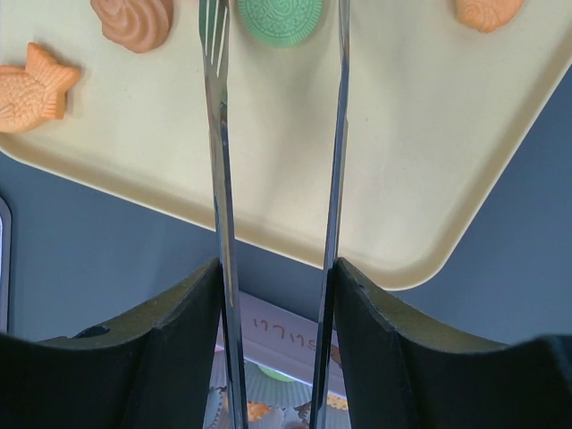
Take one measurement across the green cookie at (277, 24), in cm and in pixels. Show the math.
Physical size ~ 3.9 cm
Opposite edges: (242, 24), (317, 24)
Size in pixels = 317 - 242 = 75 px
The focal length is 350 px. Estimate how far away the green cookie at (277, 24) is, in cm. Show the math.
Distance from the camera = focal length * physical size / size in pixels = 350 * 3.9 / 75 = 18.2 cm
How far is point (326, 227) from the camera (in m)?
0.23
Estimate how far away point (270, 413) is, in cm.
27.6
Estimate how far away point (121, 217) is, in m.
0.24
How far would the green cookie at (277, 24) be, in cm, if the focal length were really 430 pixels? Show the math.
Distance from the camera = focal length * physical size / size in pixels = 430 * 3.9 / 75 = 22.4 cm
